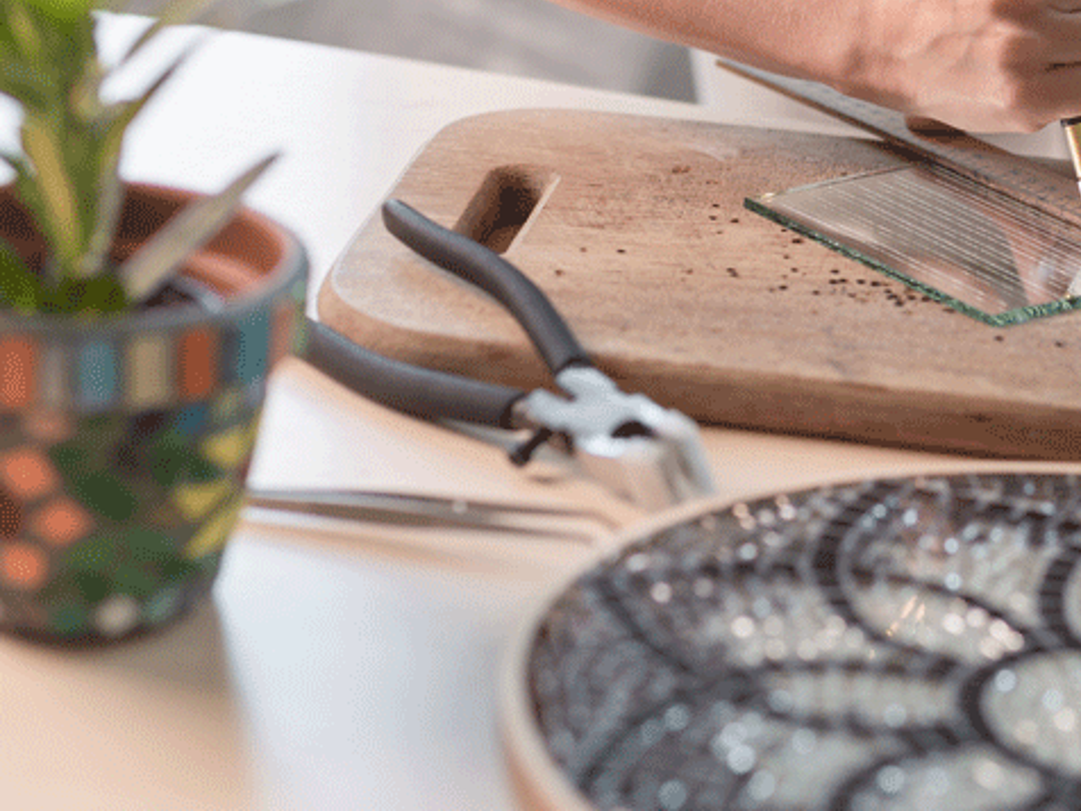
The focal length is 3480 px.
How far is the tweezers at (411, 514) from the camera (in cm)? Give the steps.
Opposite edges: (247, 495), (617, 526)
Real span parallel to the image plane ≈ 10.3 cm
Span in pixels = √((617 - 247)² + (526 - 495)²) = 371 px
Depth = focal length · real span / span in pixels = 3480 · 10.3 / 371 = 96.6 cm
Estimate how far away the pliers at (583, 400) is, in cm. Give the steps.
Opposite edges: (308, 320), (658, 510)
Real span parallel to the image plane ≈ 11.5 cm
Span in pixels = √((658 - 308)² + (510 - 320)²) = 398 px
Depth = focal length · real span / span in pixels = 3480 · 11.5 / 398 = 100.6 cm
